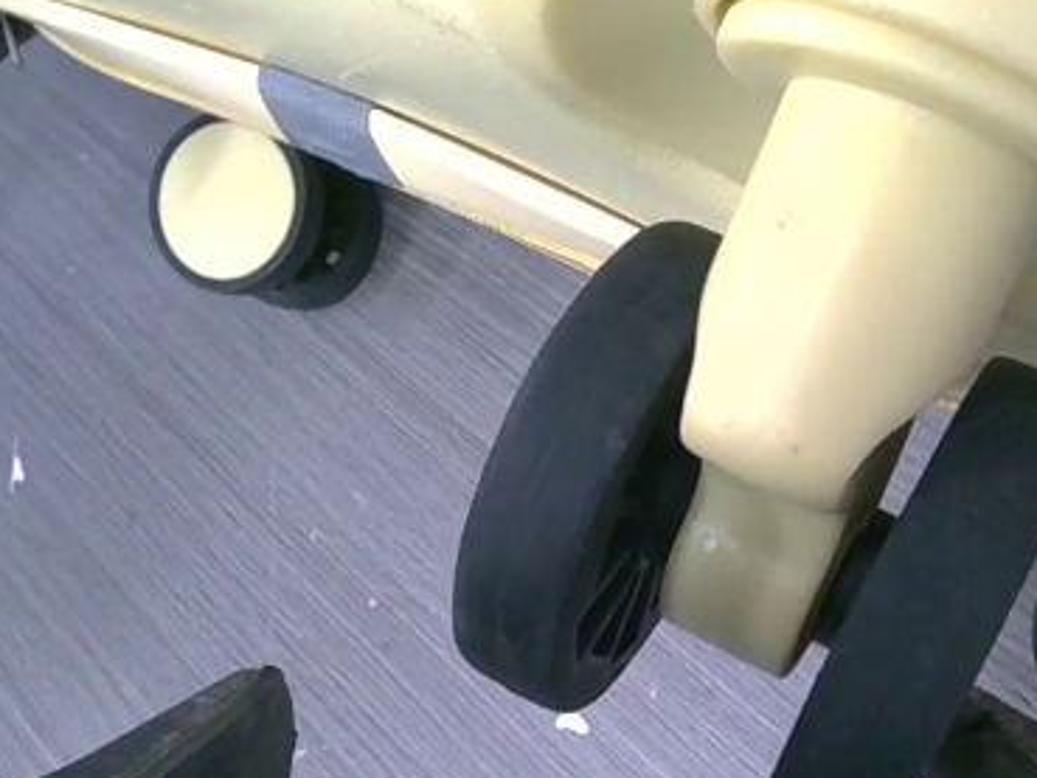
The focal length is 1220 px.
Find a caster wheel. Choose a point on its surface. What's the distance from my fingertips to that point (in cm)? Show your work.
Where the fingertips would meet: at (601, 710), depth: about 14.9 cm
Caster wheel: at (265, 217), depth: about 35.5 cm
Forward = object depth - fingertip depth = 35.5 - 14.9 = 20.6 cm
Right of the fingertips: about -10.2 cm
Down from the fingertips: about -11.9 cm
Distance = sqrt(forward^2 + right^2 + down^2) = sqrt(20.6^2 + (-10.2)^2 + (-11.9)^2) = 25.9 cm
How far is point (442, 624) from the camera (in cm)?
36.9
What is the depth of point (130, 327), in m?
0.454
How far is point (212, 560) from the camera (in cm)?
42.2
